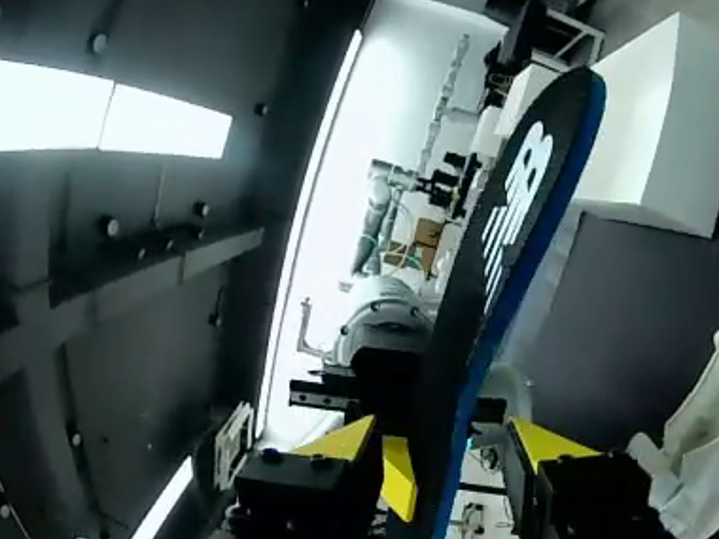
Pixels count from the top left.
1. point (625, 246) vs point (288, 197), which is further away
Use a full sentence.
Between point (625, 246) and point (288, 197), the greater distance from the camera belongs to point (288, 197).
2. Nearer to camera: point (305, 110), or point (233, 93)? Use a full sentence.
Looking at point (305, 110) and point (233, 93), the camera sits closer to point (233, 93).
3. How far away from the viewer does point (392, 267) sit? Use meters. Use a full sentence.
The camera sees point (392, 267) at a depth of 4.71m.
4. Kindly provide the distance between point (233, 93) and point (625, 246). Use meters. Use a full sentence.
Point (233, 93) and point (625, 246) sit about 4.15m from each other.
